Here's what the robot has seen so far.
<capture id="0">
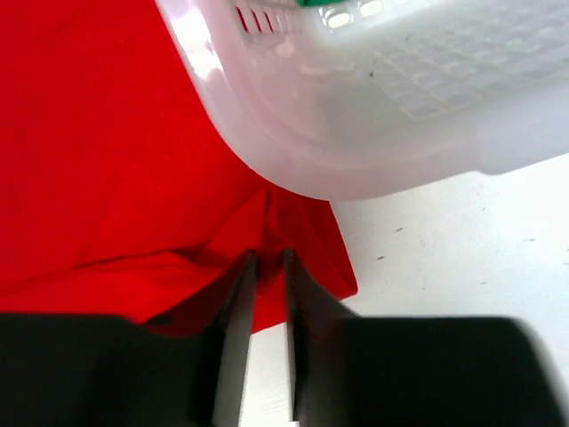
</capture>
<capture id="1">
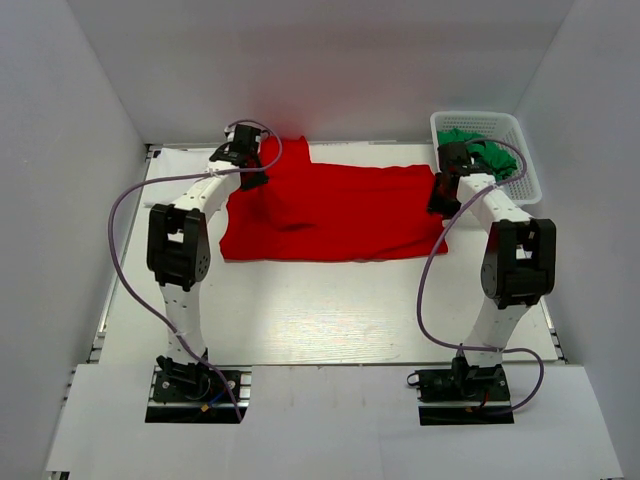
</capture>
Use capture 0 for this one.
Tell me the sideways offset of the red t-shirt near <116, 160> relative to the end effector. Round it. Should be 3 in left.
